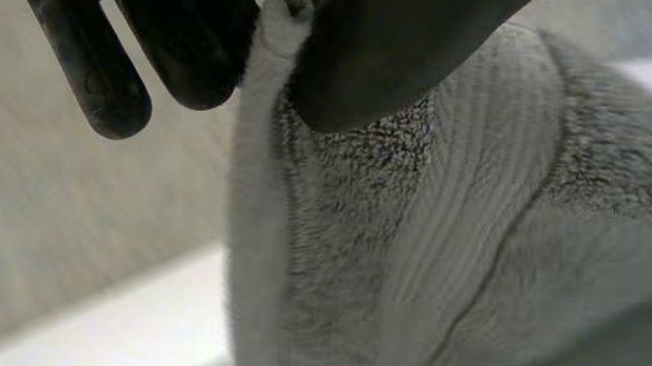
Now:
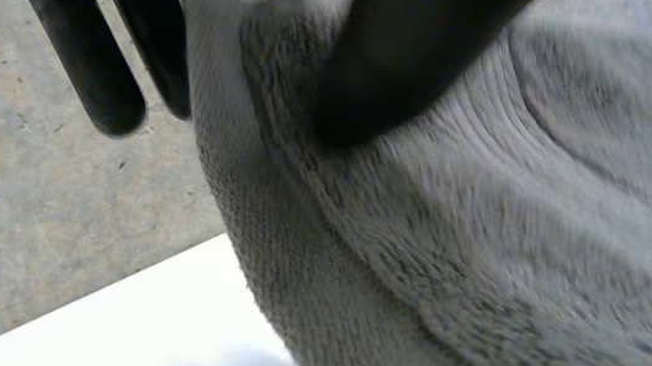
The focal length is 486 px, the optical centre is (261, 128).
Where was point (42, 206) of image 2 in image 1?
[115, 222]
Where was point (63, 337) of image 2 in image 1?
[132, 312]
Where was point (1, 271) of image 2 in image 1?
[92, 263]
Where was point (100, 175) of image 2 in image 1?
[151, 201]
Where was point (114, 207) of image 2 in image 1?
[160, 221]
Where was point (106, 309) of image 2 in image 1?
[156, 295]
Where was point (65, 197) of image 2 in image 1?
[129, 216]
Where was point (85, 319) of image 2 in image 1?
[144, 300]
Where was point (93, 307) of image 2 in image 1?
[148, 290]
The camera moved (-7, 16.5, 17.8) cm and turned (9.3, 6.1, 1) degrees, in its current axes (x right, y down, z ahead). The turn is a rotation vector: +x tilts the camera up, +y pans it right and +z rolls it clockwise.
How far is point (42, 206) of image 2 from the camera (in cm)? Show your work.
In image 1: (115, 222)
Lens distortion: small
Corrected for the turn = (115, 222) rotated by (-9.3, -6.1, -1) degrees = (50, 316)
Shift in y = 316 - 206 = 110 px
Pixels from centre = 316 - 128 = 188 px
Depth = (focal length * move down - pixels from centre * move ahead) / shift = (486 * 16.5 - 188 * 17.8) / 110 = (8019 - 3346.4) / 110 = 4672.6 / 110 = 42.5 cm
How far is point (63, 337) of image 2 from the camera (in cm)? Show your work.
In image 1: (132, 312)
Lens distortion: small
Corrected for the turn = (132, 312) rotated by (-9.3, -6.1, -1) degrees = (66, 421)
Shift in y = 421 - 337 = 84 px
Pixels from centre = 421 - 128 = 293 px
Depth = (focal length * move down - pixels from centre * move ahead) / shift = (486 * 16.5 - 293 * 17.8) / 84 = (8019 - 5215.4) / 84 = 2803.6 / 84 = 33.4 cm
